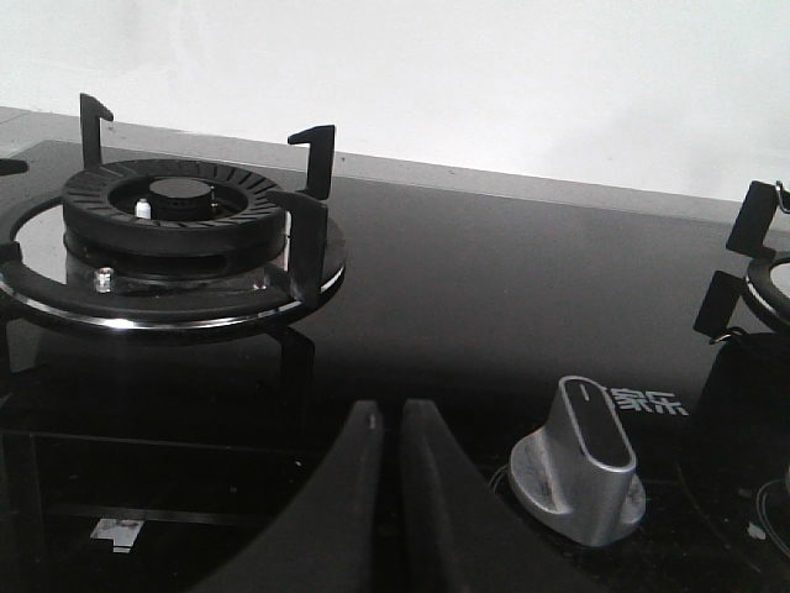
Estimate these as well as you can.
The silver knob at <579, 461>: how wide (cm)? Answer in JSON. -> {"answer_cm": 4.2}
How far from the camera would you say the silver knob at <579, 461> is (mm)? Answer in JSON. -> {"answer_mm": 176}
